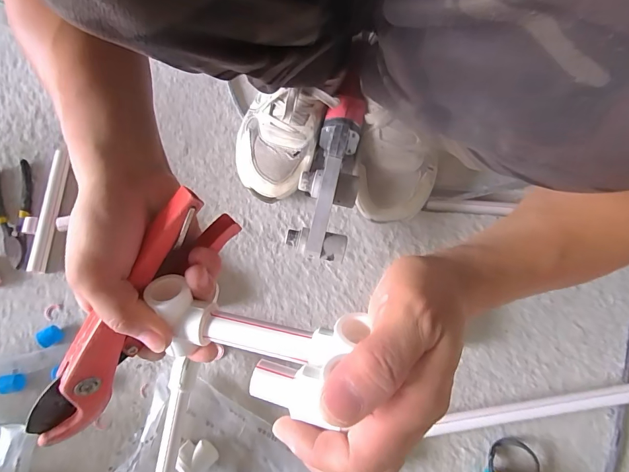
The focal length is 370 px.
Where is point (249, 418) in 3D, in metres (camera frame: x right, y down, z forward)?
(-0.082, 0.229, 0.464)

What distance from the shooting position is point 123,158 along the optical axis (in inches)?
9.63

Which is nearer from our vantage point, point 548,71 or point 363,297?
point 548,71

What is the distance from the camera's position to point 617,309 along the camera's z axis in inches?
20.39

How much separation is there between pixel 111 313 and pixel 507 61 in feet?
0.764

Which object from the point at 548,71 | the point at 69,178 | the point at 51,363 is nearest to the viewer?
the point at 548,71

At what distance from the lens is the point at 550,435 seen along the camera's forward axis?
0.480m

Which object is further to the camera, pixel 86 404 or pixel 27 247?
pixel 27 247

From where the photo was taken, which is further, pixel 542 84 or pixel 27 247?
pixel 27 247

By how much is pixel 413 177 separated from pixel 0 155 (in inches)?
23.79

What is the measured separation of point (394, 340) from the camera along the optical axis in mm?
175

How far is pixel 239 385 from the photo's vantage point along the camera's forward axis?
1.566 feet

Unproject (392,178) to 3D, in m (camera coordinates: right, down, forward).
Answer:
(0.100, -0.075, 0.491)

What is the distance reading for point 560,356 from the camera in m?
0.503

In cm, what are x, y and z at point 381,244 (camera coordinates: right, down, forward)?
(9.3, 1.2, 53.1)

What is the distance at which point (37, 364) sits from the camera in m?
0.457

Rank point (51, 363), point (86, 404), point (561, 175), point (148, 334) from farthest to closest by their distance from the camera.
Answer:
point (51, 363) → point (86, 404) → point (148, 334) → point (561, 175)

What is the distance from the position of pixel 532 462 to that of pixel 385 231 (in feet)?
1.084

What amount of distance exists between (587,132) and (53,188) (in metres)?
0.598

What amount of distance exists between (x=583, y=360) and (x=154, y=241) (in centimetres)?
54.9

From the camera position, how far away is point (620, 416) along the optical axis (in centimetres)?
48.8

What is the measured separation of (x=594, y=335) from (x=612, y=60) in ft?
1.718

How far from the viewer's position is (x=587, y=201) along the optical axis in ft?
0.835
